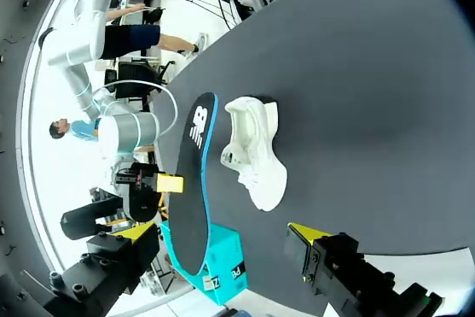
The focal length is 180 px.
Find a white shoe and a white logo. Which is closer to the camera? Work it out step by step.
White shoe: at (250, 155), depth ~ 37.6 cm
White logo: at (200, 115), depth ~ 23.9 cm
Depths: 23.9 < 37.6
Answer: white logo
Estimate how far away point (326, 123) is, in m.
0.34
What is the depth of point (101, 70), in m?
2.50
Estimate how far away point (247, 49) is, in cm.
45.1
